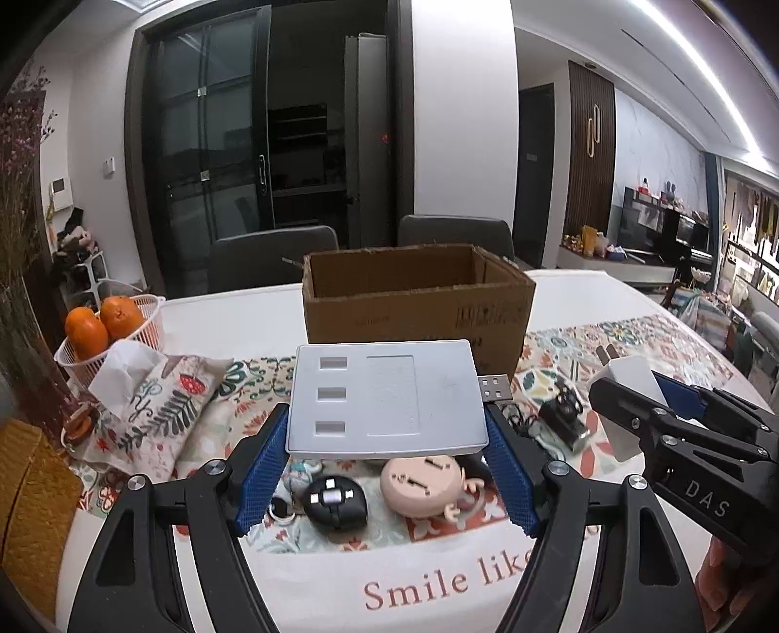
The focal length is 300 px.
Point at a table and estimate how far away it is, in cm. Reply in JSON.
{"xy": [233, 311], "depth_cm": 55.6}
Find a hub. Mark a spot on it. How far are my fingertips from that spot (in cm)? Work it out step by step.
Where the fingertips would meet: pixel (385, 409), depth ≈ 13.1 cm
Hub: pixel (384, 399), depth ≈ 10.6 cm
Forward = object depth - fingertip depth = 10.6 - 13.1 = -2.5 cm
Right of the fingertips ≈ 0.0 cm
Down from the fingertips ≈ -1.0 cm
Straight-line distance = √(forward² + right² + down²) = √((-2.5)² + 0.0² + (-1.0)²) = 2.7 cm
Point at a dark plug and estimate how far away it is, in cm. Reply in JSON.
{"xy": [336, 501], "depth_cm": 21.0}
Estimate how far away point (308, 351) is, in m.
0.12
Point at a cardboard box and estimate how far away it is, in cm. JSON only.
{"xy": [414, 311], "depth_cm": 25.0}
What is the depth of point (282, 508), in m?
0.22
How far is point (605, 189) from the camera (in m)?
2.15
